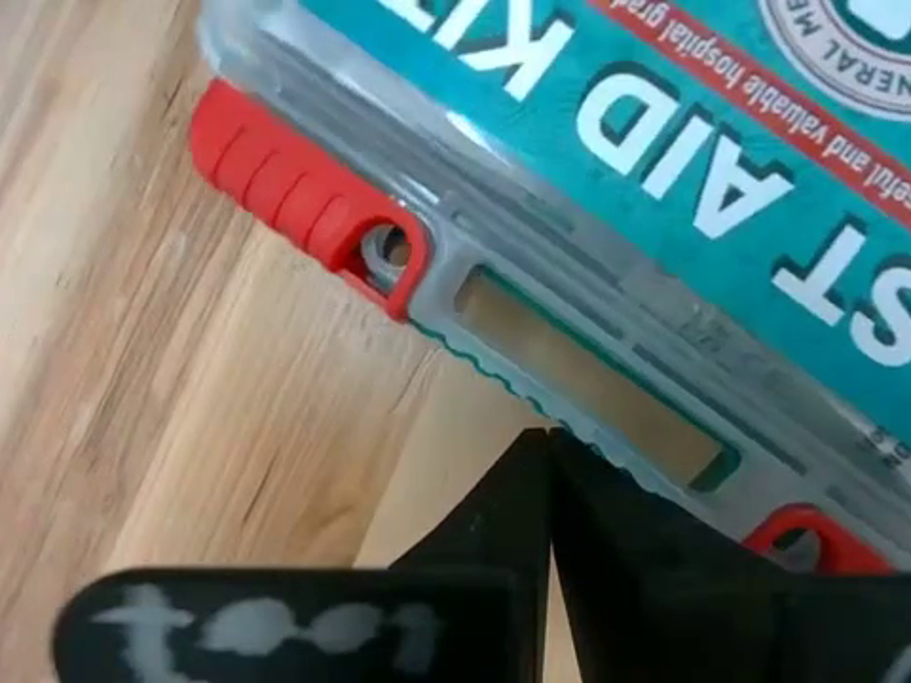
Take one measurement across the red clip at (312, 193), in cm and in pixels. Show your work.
Real size ≈ 1.2 cm
Edges: (282, 235), (336, 162)
Apparent size = sqrt((336 - 282)^2 + (235 - 162)^2) = 91 px
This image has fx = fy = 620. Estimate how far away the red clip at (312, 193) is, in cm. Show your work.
Depth = focal length * real size / apparent size = 620 * 1.2 / 91 = 8.2 cm
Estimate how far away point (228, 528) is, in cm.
11.9
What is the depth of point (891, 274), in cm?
7.4
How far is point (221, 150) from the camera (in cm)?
8.0
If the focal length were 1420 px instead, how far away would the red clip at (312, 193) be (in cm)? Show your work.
Depth = focal length * real size / apparent size = 1420 * 1.2 / 91 = 18.7 cm
